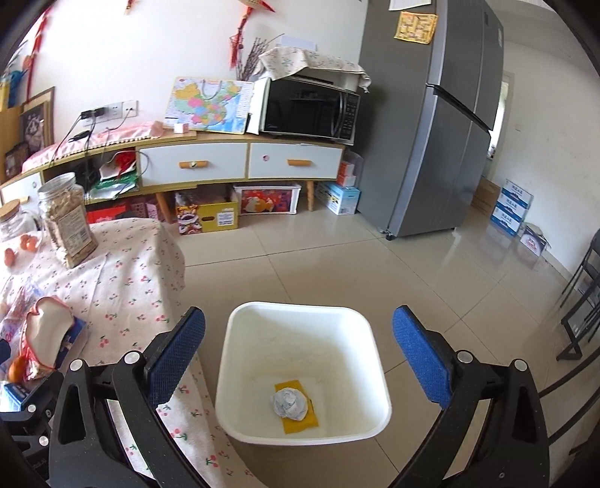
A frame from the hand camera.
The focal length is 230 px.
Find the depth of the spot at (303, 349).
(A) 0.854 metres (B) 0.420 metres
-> B
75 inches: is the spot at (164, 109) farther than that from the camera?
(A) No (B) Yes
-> A
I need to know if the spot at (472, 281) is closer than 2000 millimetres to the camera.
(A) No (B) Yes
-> B
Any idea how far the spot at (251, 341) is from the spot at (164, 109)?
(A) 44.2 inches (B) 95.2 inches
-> A
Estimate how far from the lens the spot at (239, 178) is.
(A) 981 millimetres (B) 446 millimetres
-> A
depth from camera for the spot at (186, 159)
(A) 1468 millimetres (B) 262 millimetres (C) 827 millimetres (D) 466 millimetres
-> C
